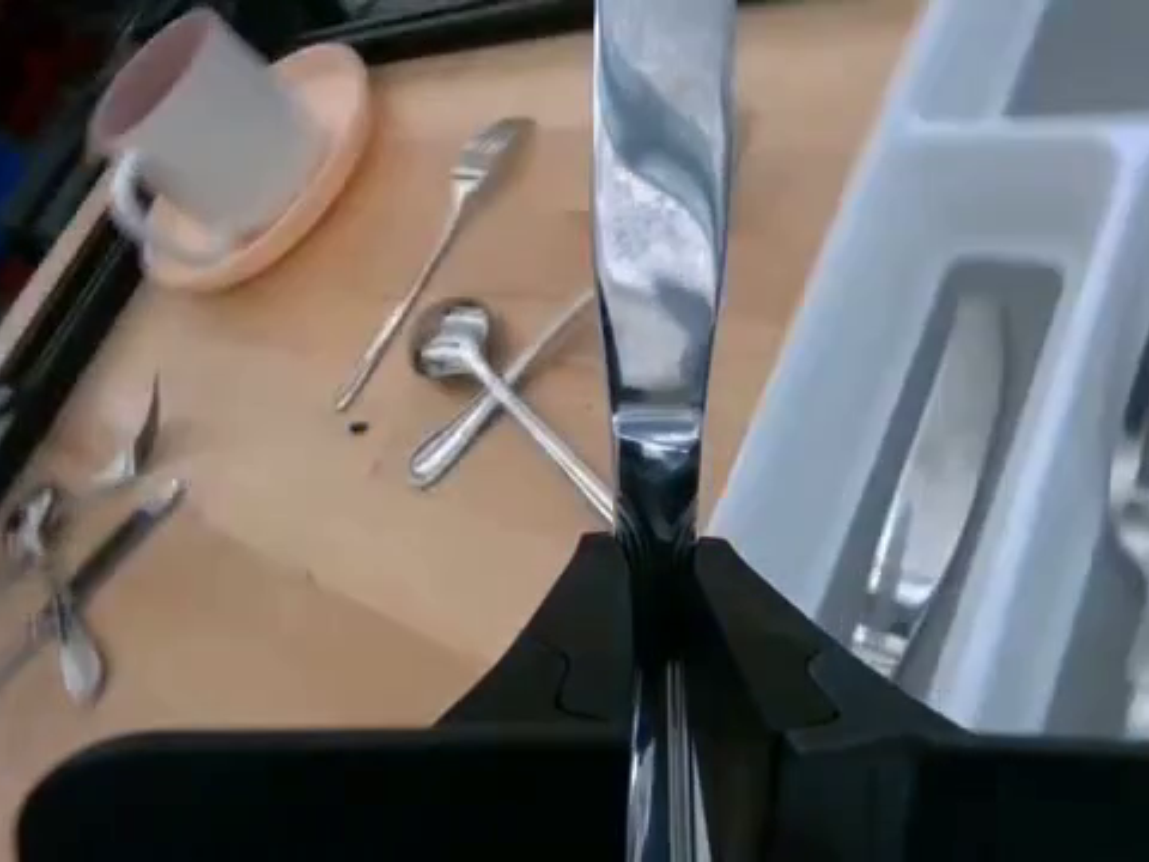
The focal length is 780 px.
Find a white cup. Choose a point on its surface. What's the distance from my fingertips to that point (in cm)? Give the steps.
Where the fingertips would meet: at (652, 566), depth: about 10.9 cm
White cup: at (209, 135), depth: about 41.2 cm
Forward = object depth - fingertip depth = 41.2 - 10.9 = 30.3 cm
Right of the fingertips: about -20.7 cm
Down from the fingertips: about -17.8 cm
Distance = sqrt(forward^2 + right^2 + down^2) = sqrt(30.3^2 + (-20.7)^2 + (-17.8)^2) = 40.8 cm
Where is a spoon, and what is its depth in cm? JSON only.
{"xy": [456, 326], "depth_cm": 33.1}
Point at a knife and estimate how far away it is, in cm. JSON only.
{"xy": [927, 518], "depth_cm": 20.3}
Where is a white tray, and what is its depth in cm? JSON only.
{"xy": [1104, 144], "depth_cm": 18.4}
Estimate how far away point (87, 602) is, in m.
0.394
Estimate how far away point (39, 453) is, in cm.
49.4
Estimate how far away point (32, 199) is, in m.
2.126
